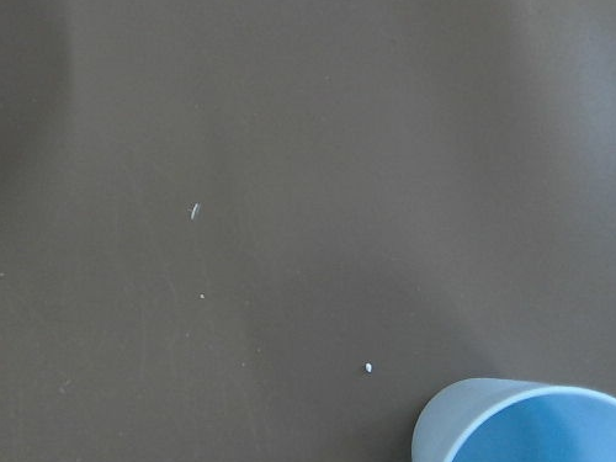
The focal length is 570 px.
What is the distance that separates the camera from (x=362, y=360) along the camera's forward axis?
243mm

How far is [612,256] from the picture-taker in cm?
24.7

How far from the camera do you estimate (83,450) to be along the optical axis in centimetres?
23.9

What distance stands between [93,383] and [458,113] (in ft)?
0.641

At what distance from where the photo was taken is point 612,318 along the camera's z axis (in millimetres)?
244

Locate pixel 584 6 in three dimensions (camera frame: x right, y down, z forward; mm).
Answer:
(127, -103, 259)

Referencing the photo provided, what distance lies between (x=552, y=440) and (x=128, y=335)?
0.586ft

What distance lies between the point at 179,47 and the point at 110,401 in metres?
0.156

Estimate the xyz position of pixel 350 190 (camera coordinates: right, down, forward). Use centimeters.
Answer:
(1.9, -1.8, 25.0)

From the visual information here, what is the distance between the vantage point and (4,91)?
0.835 feet

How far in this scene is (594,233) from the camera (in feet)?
0.814

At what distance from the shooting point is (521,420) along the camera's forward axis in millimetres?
238

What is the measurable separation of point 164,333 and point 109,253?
0.042m

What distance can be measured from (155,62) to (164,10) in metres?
0.025

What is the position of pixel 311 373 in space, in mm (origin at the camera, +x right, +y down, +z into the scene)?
(1, 60, 242)

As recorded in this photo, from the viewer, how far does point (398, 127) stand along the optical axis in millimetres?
253

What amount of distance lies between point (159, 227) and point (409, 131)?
11.7cm

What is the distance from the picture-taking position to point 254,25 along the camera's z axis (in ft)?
0.846
